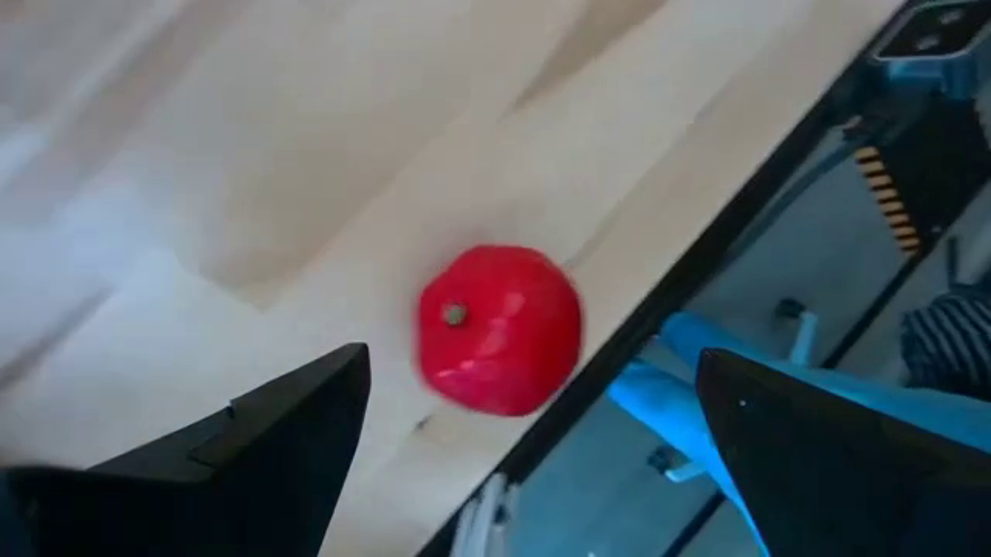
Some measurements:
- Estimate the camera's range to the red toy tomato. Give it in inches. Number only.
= 6.8
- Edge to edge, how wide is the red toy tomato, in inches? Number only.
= 2.4
